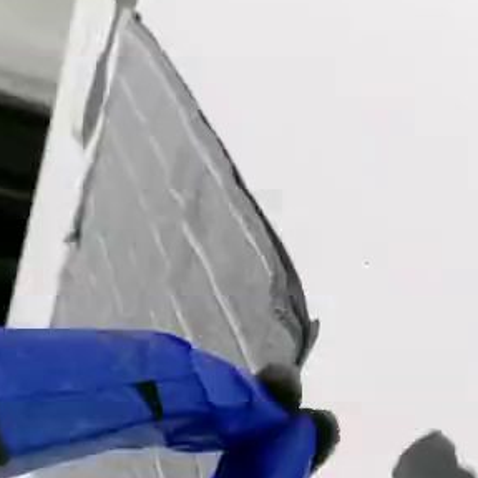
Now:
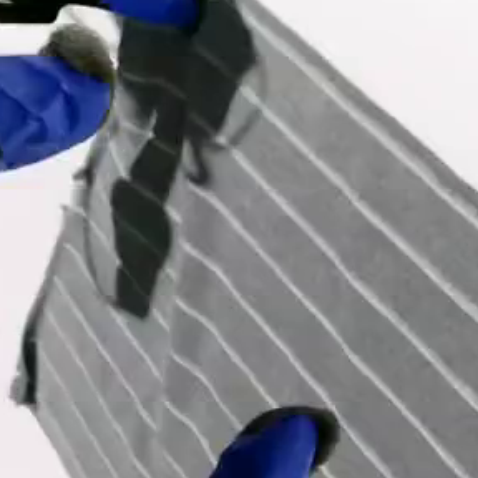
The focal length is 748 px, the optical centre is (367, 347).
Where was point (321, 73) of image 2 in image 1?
[178, 83]
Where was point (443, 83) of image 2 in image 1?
[235, 61]
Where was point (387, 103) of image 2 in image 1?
[206, 93]
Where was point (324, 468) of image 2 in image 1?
[142, 468]
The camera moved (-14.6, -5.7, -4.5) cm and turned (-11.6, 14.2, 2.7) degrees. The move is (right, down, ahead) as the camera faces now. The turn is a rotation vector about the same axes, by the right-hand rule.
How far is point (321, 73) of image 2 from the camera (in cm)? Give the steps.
In image 1: (178, 83)
Lens distortion: small
With the camera's turn undone = (178, 83) rotated by (11.6, -14.2, -2.7) degrees = (-91, -130)
Disparity in x = -91 - 321 = -412 px
Pixels from centre = -91 - 367 = -458 px
Depth = (focal length · move right - pixels from centre · move ahead) / disparity = (748 · (-14.6) - (-458) · (-4.5)) / (-412) = (-10920.8 - 2061) / (-412) = -12981.8 / (-412) = 31.5 cm
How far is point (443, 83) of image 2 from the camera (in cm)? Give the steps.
In image 1: (235, 61)
Lens distortion: small
With the camera's turn undone = (235, 61) rotated by (11.6, -14.2, -2.7) degrees = (-19, -154)
Disparity in x = -19 - 443 = -462 px
Pixels from centre = -19 - 367 = -386 px
Depth = (focal length · move right - pixels from centre · move ahead) / disparity = (748 · (-14.6) - (-386) · (-4.5)) / (-462) = (-10920.8 - 1737) / (-462) = -12657.8 / (-462) = 27.4 cm
